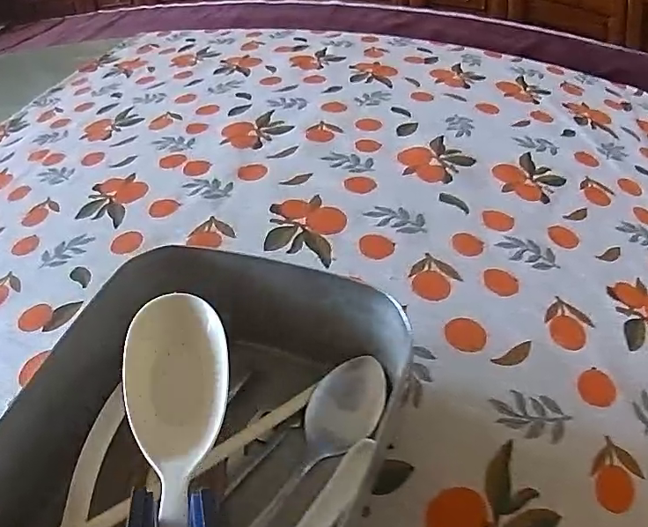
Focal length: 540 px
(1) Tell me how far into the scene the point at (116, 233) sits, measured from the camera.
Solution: approx. 32.3 cm
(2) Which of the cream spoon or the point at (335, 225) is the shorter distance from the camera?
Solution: the cream spoon
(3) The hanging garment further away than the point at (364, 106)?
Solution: I don't see any hanging garment in this image.
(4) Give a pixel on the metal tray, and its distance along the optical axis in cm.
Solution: (384, 307), 19.7 cm
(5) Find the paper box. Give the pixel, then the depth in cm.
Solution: I can't find the paper box in this picture.
